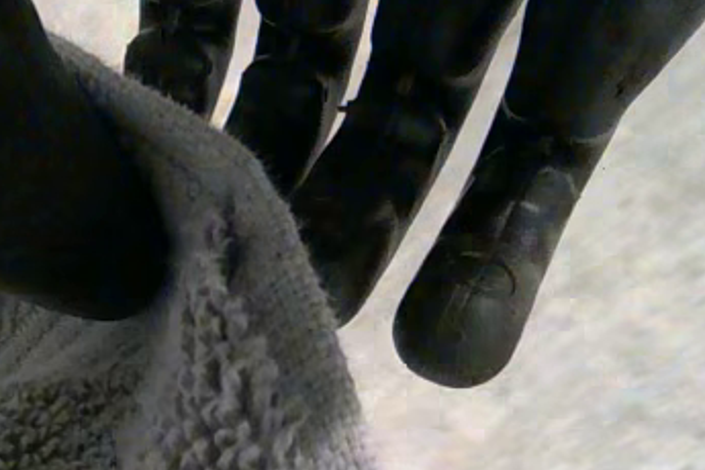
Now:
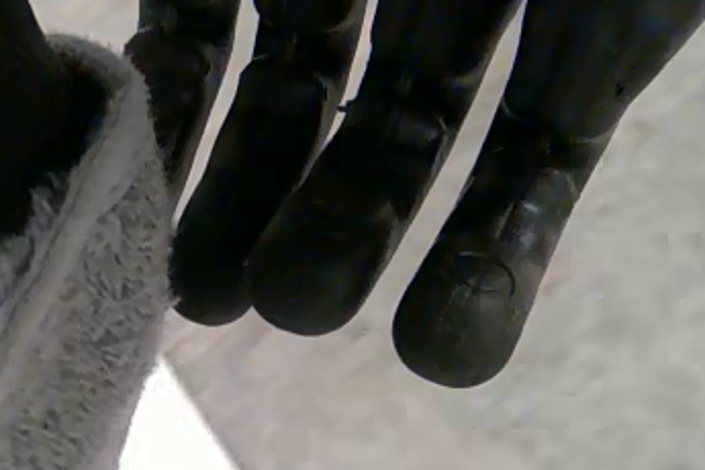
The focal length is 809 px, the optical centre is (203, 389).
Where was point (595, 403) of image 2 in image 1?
[563, 353]
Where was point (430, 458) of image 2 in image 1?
[417, 402]
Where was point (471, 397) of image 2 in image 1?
hidden
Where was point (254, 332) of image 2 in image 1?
hidden
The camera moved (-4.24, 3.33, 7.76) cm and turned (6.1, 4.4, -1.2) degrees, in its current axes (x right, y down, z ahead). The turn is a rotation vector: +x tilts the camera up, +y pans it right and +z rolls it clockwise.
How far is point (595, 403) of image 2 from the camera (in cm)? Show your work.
In image 1: (563, 353)
Lens distortion: small
With the camera's turn undone = (563, 353) rotated by (-6.1, -4.4, 1.2) degrees = (491, 446)
Disparity in x = 491 - 595 = -104 px
Pixels from centre = 491 - 203 = 288 px
Depth = (focal length × move right - pixels from centre × move ahead) / disparity = (809 × (-4.24) - 288 × 7.76) / (-104) = (-3430.16 - 2234.88) / (-104) = -5665.04 / (-104) = 54.5 cm
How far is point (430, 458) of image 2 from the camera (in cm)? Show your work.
In image 1: (417, 402)
Lens distortion: small
With the camera's turn undone = (417, 402) rotated by (-6.1, -4.4, 1.2) degrees = (352, 492)
Disparity in x = 352 - 430 = -78 px
Pixels from centre = 352 - 203 = 149 px
Depth = (focal length × move right - pixels from centre × move ahead) / disparity = (809 × (-4.24) - 149 × 7.76) / (-78) = (-3430.16 - 1156.24) / (-78) = -4586.4 / (-78) = 58.8 cm
